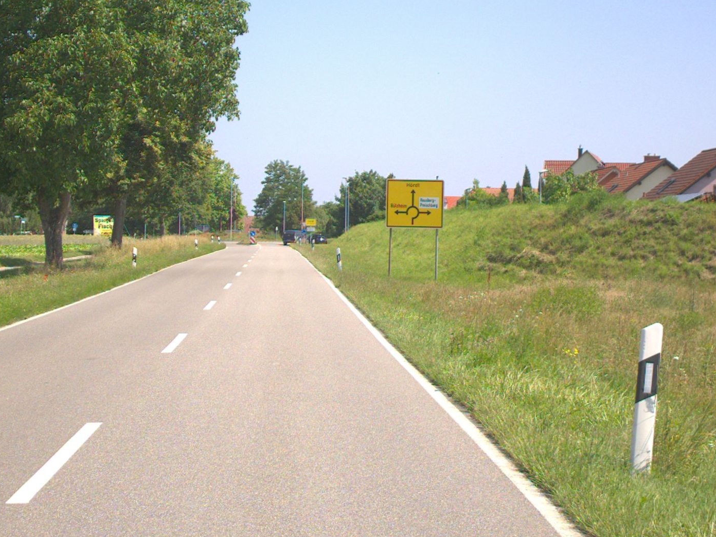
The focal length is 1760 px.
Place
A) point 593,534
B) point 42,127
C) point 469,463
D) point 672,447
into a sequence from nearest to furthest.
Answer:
point 593,534
point 672,447
point 469,463
point 42,127

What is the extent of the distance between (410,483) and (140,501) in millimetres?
1790

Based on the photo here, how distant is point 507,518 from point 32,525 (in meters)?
2.56

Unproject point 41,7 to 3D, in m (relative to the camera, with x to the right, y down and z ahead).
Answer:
(-9.94, -8.14, 55.14)

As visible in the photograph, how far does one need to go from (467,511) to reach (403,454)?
2.45 m

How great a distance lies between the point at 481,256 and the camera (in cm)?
6088

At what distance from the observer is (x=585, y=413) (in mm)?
13077

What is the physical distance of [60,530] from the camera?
878 centimetres

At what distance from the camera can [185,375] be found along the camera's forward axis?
1797cm

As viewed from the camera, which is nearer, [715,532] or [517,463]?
[715,532]

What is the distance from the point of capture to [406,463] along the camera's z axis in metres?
11.7

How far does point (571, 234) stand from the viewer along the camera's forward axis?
57.2 m

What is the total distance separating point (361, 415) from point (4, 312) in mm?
13859

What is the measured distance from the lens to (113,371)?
1859 centimetres

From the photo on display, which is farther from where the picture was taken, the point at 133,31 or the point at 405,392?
the point at 133,31

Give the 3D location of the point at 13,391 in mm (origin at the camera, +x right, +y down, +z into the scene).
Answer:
(-3240, 1145, 16513)

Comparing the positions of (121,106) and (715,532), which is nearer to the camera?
(715,532)

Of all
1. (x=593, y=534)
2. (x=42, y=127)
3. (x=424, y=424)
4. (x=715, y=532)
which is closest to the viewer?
(x=715, y=532)

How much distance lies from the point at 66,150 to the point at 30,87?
223cm

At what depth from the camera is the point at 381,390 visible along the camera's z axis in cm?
1698

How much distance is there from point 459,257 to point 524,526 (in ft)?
179

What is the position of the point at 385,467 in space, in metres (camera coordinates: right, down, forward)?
(0.17, 1.28, 11.43)

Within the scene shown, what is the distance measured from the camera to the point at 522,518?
9.52 m
